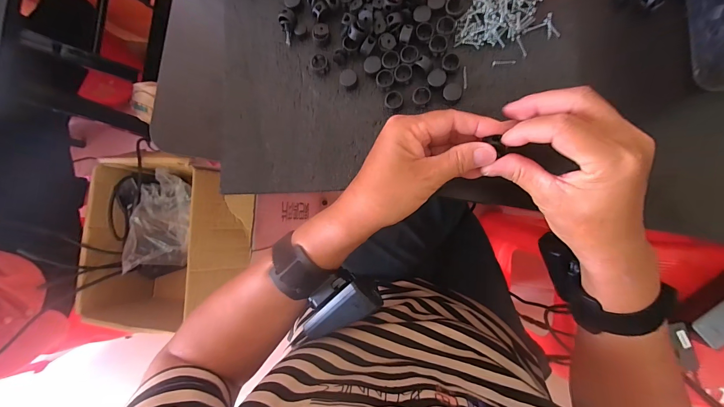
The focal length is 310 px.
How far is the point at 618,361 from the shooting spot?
10.06 inches

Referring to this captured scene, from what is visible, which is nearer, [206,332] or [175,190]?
[206,332]

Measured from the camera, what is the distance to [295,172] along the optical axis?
308 millimetres

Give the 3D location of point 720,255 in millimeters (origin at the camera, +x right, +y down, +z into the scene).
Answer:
(611, 89, 533)

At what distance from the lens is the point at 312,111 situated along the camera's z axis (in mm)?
312

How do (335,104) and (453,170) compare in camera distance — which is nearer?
(453,170)

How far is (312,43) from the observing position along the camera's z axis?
12.38 inches

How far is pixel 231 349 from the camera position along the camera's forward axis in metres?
0.265

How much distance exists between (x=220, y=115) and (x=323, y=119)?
109 mm

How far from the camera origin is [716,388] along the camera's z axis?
24.07 inches

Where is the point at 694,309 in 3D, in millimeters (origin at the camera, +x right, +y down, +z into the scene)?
(503, 161, 473)

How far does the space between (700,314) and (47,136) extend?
3.436 feet

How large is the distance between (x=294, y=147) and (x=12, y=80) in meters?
0.429

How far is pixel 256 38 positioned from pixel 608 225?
348 mm

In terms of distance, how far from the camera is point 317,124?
0.310m

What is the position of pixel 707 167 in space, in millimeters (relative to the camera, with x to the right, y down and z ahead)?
(382, -40, 346)

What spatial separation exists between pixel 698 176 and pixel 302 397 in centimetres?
47.6

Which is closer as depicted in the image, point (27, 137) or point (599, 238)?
point (599, 238)

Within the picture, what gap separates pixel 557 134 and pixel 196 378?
0.317 metres

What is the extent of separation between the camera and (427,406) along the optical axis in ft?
0.735

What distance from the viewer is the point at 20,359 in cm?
57.9

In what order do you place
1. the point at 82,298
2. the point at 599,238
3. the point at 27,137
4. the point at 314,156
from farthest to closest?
1. the point at 82,298
2. the point at 27,137
3. the point at 314,156
4. the point at 599,238

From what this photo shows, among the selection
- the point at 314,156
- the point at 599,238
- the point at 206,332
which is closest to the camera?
the point at 599,238
